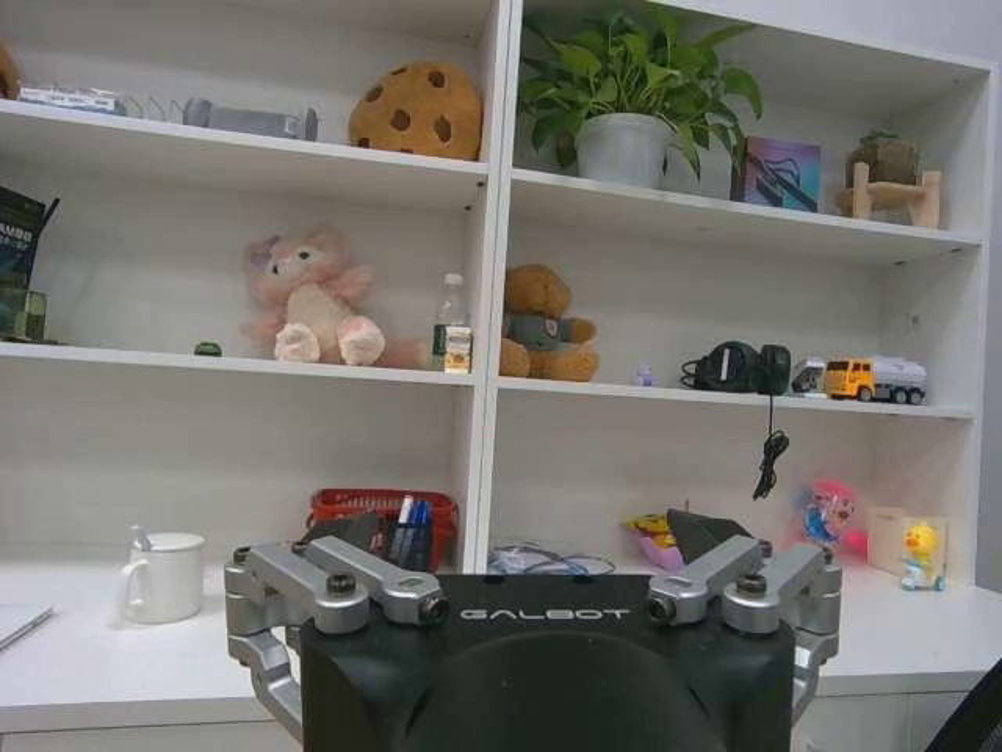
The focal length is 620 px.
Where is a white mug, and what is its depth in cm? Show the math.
Location: (162, 578)
Edge pixels: (160, 623), (162, 532)
Size in the image = sqrt((162 - 160)**2 + (623 - 532)**2) = 91 px
True size ~ 11.2 cm
Depth = focal length * true size / size in the image = 620 * 11.2 / 91 = 76.3 cm
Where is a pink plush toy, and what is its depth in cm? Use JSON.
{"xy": [315, 303], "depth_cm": 106.5}
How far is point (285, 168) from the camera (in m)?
1.016
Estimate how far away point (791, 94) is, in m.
1.342
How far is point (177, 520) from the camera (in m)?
1.116
